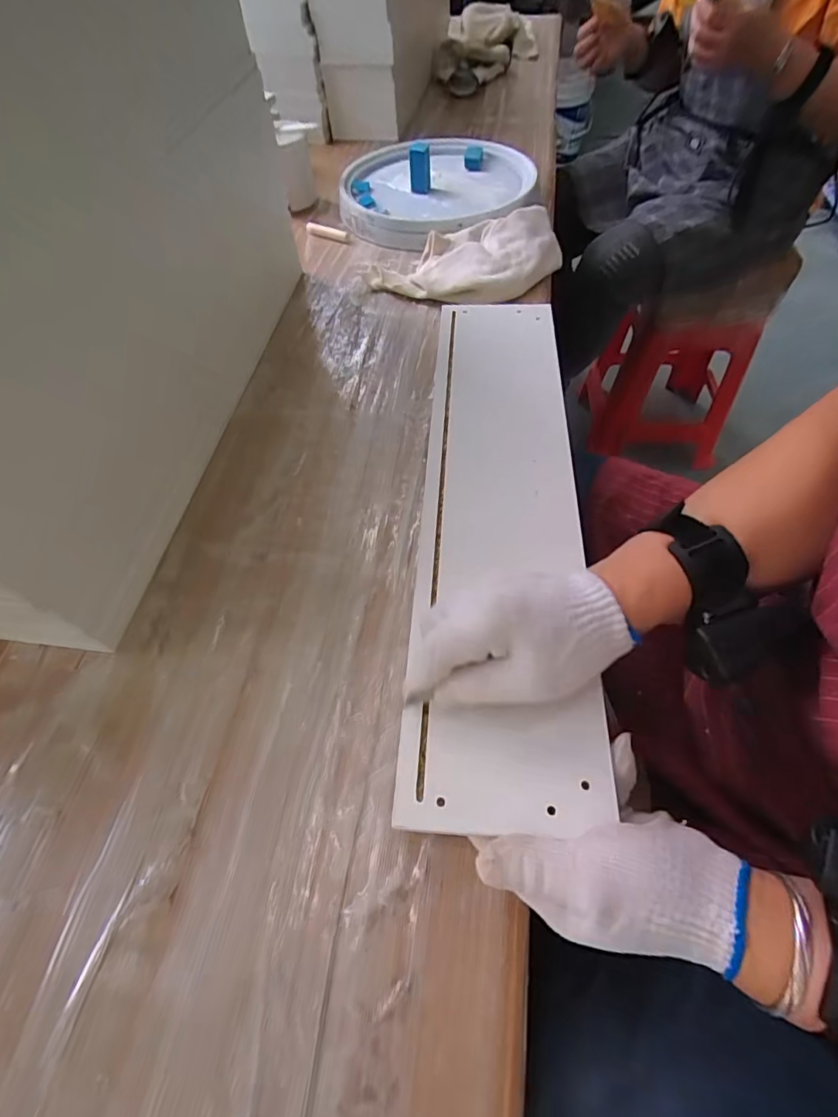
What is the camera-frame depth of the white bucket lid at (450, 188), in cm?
77.1
